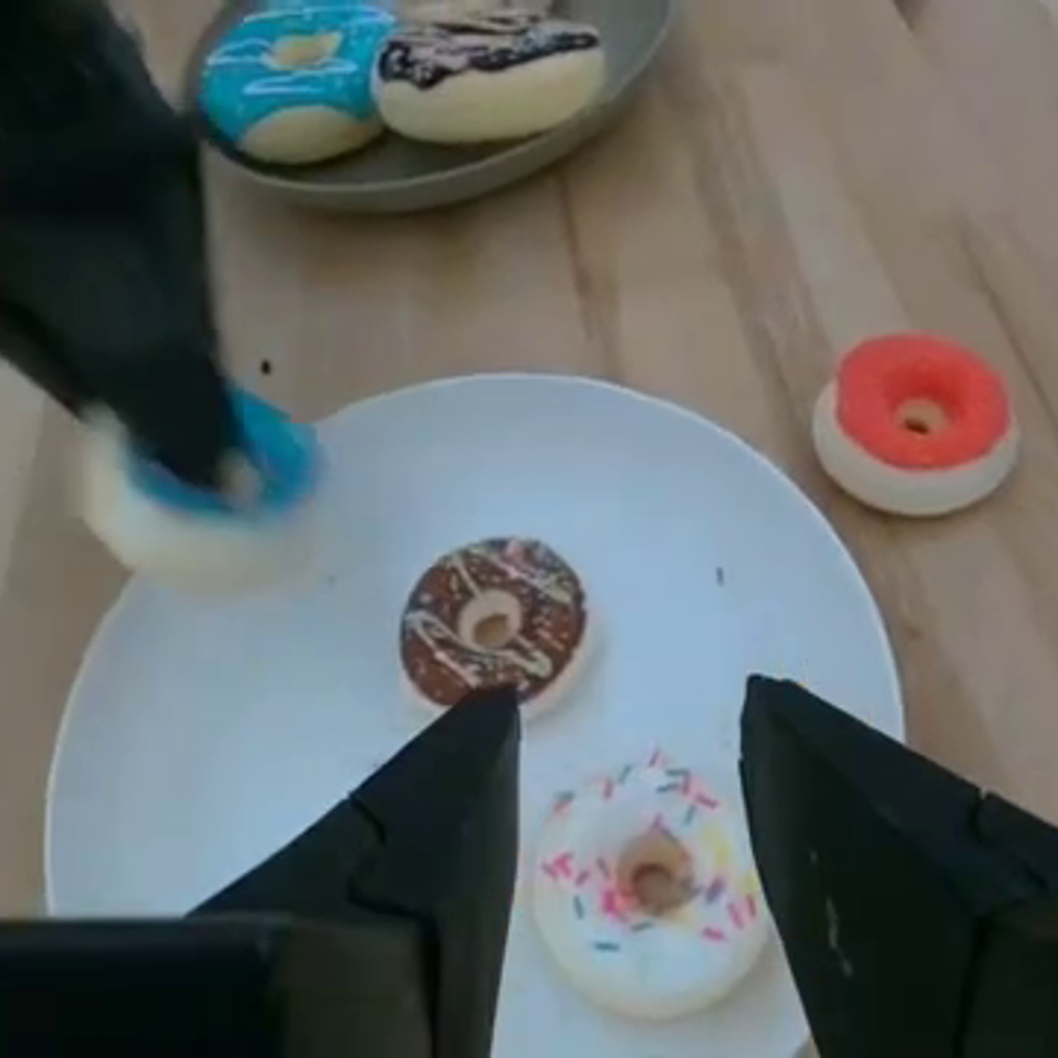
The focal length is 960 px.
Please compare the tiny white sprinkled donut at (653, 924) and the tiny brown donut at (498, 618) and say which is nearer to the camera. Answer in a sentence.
In the depth comparison of the tiny white sprinkled donut at (653, 924) and the tiny brown donut at (498, 618), the closer one is the tiny white sprinkled donut.
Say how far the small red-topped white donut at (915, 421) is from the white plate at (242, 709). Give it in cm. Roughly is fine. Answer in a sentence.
The Euclidean distance from the small red-topped white donut at (915, 421) to the white plate at (242, 709) measures 19 centimeters.
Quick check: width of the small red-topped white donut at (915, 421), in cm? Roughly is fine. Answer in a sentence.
The small red-topped white donut at (915, 421) has a width of 5 centimeters.
